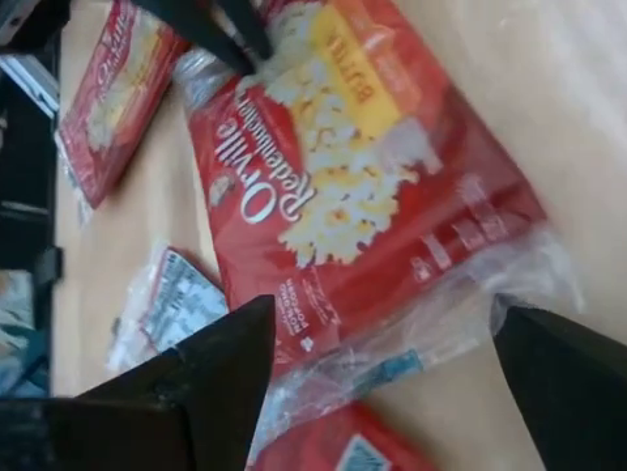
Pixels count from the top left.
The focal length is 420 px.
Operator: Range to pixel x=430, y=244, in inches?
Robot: Roughly 4.5 inches.
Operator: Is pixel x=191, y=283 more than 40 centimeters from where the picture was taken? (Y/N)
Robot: N.
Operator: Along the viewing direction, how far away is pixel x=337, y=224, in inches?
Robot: Depth: 5.2 inches.
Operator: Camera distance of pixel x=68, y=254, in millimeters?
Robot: Roughly 315 millimeters from the viewpoint.
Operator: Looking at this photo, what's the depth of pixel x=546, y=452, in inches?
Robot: Somewhere near 3.1 inches.
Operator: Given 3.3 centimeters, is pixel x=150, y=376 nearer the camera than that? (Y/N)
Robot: N.
